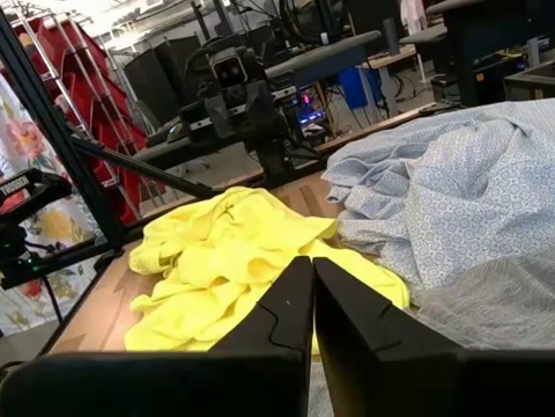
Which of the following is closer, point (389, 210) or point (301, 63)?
point (389, 210)

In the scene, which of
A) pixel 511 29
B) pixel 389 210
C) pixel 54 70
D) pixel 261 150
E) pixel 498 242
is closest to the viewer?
pixel 498 242

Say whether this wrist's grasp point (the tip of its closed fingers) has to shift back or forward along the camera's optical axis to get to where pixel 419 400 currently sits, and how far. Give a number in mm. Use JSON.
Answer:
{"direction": "back", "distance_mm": 64}

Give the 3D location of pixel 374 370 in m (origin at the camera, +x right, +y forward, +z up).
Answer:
(0.015, 0.059, -0.025)

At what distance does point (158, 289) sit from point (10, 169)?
86.14 inches

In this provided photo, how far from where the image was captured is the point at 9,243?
787 mm

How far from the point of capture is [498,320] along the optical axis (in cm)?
24.6

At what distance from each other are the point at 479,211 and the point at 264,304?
32.1 centimetres

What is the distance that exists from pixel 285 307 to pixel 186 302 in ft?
1.323

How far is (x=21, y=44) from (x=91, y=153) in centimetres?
20.8

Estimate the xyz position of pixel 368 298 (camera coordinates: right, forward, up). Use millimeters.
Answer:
(19, 77, -18)

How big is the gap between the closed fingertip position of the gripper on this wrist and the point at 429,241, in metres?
0.266

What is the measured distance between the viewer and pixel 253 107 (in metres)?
0.562

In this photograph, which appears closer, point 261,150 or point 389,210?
point 389,210

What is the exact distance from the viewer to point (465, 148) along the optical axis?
1.429ft

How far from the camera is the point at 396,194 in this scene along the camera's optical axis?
1.532 feet

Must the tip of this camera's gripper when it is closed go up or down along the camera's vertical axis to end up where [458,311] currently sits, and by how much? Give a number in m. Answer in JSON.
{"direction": "down", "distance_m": 0.056}

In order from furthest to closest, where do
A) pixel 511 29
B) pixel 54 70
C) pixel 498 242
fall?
pixel 54 70 → pixel 511 29 → pixel 498 242

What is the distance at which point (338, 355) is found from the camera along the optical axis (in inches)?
3.08

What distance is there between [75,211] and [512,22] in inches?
87.74

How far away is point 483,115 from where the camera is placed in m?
0.515

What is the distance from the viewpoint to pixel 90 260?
79.7 centimetres

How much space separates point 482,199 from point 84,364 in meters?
0.381

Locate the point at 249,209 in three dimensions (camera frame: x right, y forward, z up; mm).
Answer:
(-40, 525, -1)

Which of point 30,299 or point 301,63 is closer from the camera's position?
point 301,63

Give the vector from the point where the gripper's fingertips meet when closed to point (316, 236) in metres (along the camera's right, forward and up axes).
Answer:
(0.035, 0.328, -0.015)

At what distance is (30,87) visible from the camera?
2.099ft
